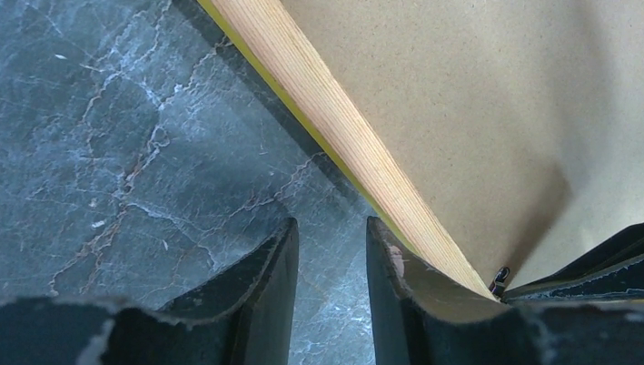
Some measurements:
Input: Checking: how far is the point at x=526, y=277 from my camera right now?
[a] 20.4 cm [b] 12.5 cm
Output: a
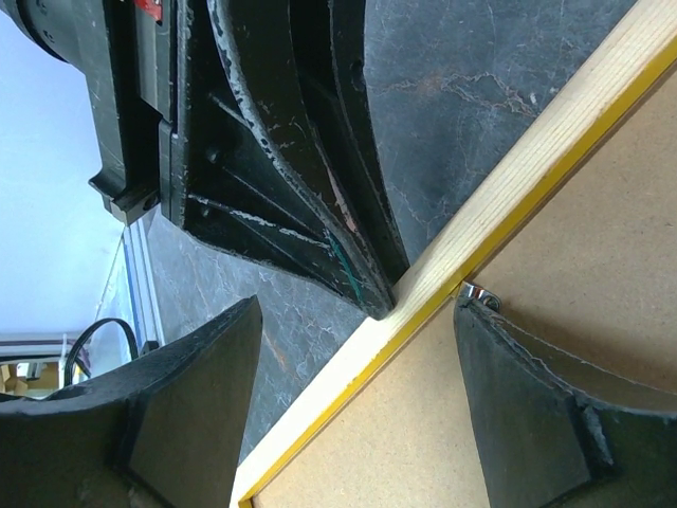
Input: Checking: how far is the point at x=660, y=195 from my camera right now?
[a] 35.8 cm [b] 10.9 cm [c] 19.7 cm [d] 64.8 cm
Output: b
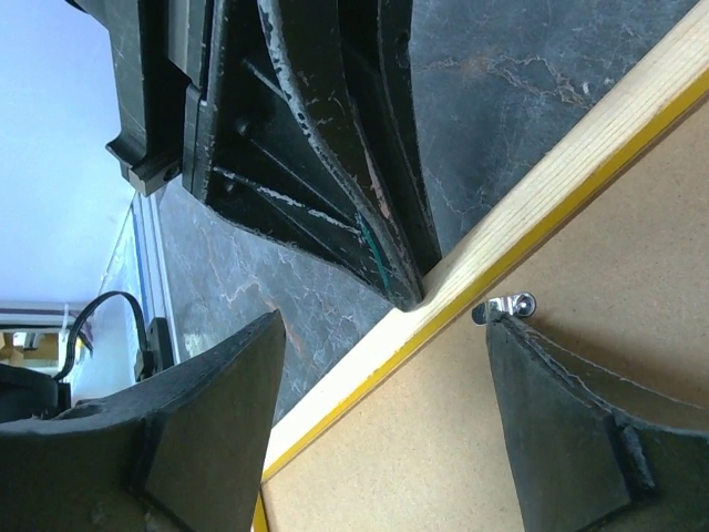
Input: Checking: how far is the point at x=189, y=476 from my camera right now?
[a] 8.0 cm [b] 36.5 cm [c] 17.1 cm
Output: a
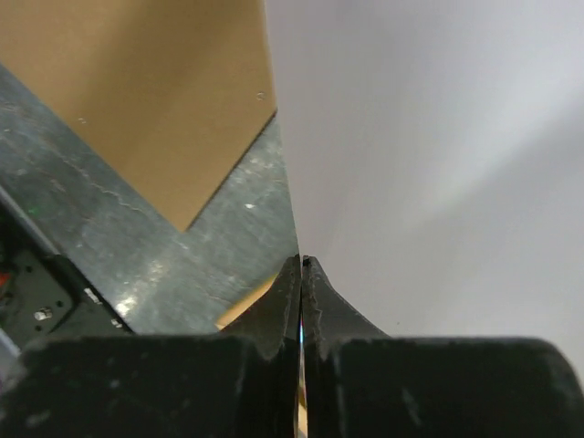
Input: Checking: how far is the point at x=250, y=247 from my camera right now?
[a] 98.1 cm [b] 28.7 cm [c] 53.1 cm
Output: b
